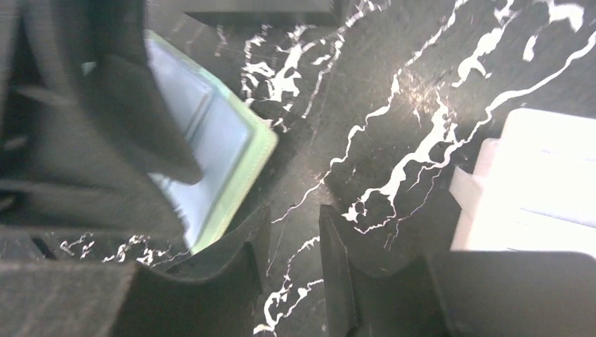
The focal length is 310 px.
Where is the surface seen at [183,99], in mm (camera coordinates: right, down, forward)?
(-84, -53, 223)

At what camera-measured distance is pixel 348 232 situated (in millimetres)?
104

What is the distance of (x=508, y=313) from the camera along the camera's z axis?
0.030 meters

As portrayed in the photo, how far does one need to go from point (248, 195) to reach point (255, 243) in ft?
0.431

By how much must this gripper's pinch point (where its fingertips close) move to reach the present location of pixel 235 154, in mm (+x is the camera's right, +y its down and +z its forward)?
(-32, -28, 46)

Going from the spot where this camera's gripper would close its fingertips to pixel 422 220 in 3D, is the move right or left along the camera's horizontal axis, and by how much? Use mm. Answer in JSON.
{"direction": "right", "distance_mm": 83}

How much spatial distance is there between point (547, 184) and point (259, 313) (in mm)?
160

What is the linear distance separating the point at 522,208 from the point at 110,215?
0.211 meters

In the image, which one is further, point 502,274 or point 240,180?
point 240,180

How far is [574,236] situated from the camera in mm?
154

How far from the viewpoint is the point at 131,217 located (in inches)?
5.75

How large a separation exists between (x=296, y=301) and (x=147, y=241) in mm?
141

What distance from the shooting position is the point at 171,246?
10.06 inches

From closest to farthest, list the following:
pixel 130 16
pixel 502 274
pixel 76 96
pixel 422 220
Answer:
pixel 502 274
pixel 76 96
pixel 130 16
pixel 422 220

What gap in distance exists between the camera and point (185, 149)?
0.194 m

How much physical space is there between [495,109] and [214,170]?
173 mm

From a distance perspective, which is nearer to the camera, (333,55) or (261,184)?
(333,55)

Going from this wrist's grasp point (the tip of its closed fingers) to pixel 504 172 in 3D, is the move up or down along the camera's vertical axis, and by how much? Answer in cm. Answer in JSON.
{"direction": "up", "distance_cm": 1.7}

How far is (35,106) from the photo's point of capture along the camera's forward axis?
0.358 ft

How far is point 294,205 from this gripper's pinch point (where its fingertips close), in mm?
64

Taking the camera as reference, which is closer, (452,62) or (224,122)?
(452,62)

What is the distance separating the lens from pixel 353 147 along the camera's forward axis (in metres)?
0.194

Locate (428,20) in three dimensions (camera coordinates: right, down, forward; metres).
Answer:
(0.074, -0.086, 0.171)

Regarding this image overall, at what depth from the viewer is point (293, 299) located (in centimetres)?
22.1

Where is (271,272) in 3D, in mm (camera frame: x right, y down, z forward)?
(-20, 74, 225)

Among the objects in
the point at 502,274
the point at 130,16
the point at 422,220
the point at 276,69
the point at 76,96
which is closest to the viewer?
the point at 502,274

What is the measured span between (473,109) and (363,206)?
8.5cm
